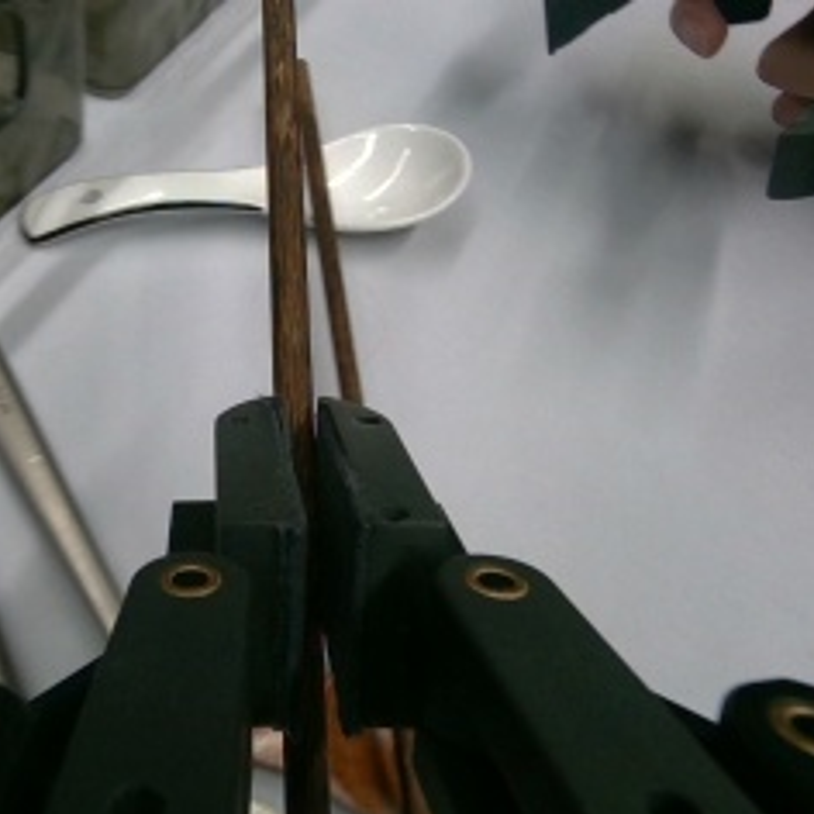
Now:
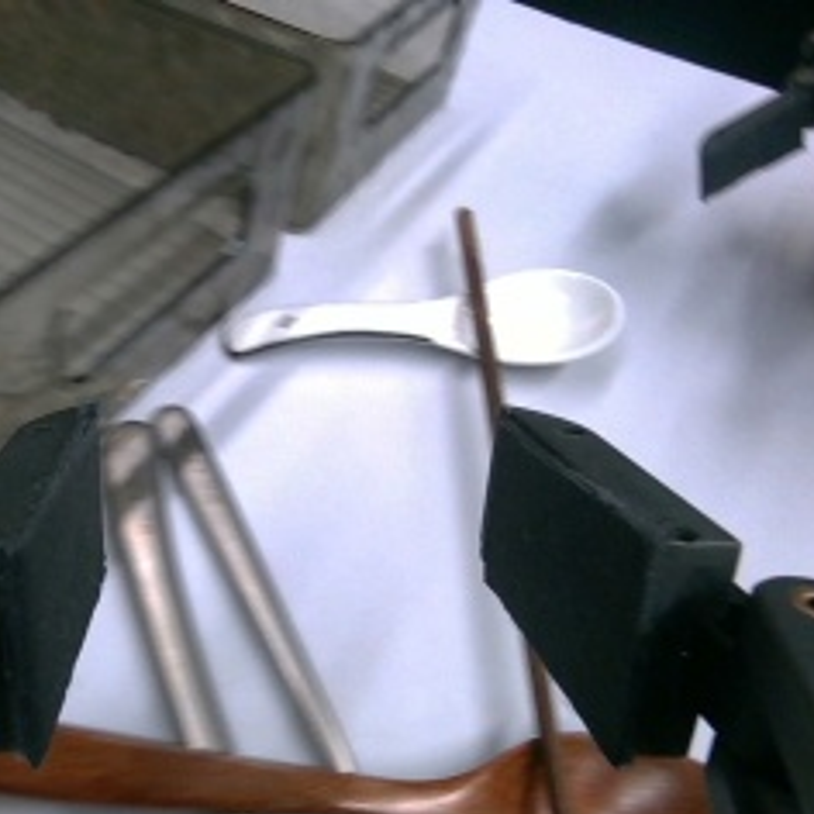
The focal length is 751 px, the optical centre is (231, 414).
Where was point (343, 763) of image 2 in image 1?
hidden
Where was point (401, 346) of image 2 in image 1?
[230, 218]
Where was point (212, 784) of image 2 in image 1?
out of view
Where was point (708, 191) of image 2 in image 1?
[556, 42]
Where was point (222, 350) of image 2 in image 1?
[19, 235]
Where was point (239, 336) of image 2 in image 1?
[36, 217]
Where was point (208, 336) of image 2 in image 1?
[4, 221]
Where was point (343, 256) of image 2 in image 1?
[165, 123]
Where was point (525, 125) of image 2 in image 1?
out of view
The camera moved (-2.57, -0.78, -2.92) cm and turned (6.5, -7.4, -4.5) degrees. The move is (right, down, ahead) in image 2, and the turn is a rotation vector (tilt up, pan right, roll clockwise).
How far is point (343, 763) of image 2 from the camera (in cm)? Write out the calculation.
Same point in image 1: hidden, so can't triangulate
Depth ≈ 17.3 cm
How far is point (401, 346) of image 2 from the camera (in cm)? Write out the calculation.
Same point in image 1: (230, 218)
Lens distortion: small
Without the rotation = (230, 218) rotated by (-6.5, 7.4, 4.5) degrees = (338, 310)
Parallax in x = 338 - 401 = -63 px
Pixels from centre = 338 - 231 = 107 px
Depth = (focal length × move right - pixels from centre × move ahead) / parallax = (751 × (-2.57) - 107 × (-2.92)) / (-63) = (-1930.07 - (-312.44)) / (-63) = -1617.63 / (-63) = 25.7 cm
